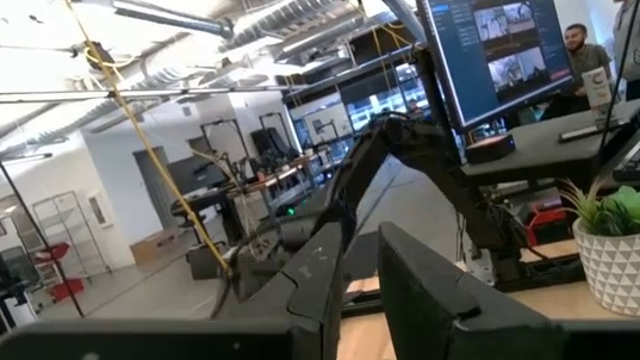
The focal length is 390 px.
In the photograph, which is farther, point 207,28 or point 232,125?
point 232,125

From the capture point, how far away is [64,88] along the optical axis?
4600 millimetres

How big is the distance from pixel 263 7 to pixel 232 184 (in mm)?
2065

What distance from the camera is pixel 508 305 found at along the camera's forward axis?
6.1 cm

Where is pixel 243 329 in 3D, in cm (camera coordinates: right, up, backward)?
(-0.7, -1.4, -3.5)

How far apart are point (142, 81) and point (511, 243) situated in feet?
16.738

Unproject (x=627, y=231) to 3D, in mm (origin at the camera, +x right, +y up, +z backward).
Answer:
(440, -74, -538)

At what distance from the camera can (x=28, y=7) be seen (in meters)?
2.871

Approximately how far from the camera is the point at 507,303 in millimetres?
61

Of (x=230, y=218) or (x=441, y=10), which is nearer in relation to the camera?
(x=441, y=10)

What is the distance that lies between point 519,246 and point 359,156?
16.46 inches

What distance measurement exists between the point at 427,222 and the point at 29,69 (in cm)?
436.4

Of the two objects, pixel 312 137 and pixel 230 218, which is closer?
pixel 230 218

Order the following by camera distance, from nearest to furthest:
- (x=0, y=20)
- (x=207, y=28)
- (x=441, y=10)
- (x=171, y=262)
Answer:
1. (x=441, y=10)
2. (x=0, y=20)
3. (x=207, y=28)
4. (x=171, y=262)

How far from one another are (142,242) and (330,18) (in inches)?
166.07

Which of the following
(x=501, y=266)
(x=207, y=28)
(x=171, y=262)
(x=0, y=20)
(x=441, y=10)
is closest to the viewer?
(x=501, y=266)

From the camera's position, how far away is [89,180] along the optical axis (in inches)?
223.63

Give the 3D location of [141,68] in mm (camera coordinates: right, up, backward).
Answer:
(-2248, 1404, -4858)

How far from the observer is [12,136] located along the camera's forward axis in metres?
5.110

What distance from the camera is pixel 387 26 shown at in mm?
5565

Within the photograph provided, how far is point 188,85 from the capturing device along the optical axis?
5.609 m

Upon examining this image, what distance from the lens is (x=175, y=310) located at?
3.630 metres

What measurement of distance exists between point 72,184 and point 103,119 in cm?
103.3
